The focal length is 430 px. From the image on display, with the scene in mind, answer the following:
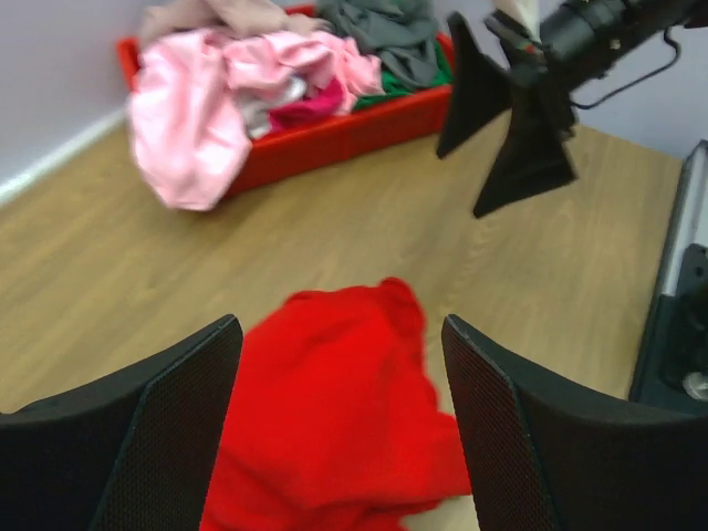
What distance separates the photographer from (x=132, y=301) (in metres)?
0.45

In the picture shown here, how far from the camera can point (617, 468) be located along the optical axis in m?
0.05

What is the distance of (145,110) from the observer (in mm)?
442

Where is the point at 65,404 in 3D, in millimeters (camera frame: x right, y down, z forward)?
(-52, 24, 76)

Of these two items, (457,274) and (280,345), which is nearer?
(280,345)

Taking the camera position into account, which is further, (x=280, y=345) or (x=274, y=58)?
(x=274, y=58)

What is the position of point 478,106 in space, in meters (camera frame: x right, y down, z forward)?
(0.108, -0.146, 0.384)

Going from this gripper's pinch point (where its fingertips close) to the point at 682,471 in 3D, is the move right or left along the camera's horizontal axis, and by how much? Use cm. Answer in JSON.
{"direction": "right", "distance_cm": 4.1}

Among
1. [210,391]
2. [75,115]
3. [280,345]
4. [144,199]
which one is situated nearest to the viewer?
[210,391]

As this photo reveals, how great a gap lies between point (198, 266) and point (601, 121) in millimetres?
622

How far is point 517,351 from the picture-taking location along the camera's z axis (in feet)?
1.40

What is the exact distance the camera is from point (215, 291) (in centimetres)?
45.4

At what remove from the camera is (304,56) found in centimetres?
47.1

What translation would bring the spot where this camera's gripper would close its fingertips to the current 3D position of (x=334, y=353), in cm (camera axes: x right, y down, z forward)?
(-1.0, 4.1, 16.4)

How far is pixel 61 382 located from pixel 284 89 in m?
0.37

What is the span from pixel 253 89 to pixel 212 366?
0.40m

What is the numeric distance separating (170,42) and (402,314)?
0.38 m

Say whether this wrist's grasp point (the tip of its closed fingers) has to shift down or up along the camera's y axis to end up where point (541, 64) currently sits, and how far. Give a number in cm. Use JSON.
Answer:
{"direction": "up", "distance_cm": 14.6}

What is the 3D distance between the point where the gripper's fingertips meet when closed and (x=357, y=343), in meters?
0.17

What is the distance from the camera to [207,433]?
119 millimetres

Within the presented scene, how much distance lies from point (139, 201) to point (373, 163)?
297mm

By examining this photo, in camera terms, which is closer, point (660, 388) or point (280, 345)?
point (280, 345)

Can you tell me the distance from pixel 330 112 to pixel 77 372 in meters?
0.38

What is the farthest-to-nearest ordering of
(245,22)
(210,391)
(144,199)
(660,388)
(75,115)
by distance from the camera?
1. (75,115)
2. (144,199)
3. (245,22)
4. (660,388)
5. (210,391)

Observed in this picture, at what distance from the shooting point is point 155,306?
1.447 feet

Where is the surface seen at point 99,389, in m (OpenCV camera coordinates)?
(-0.051, 0.024, 0.085)

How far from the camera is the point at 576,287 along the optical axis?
0.47 m
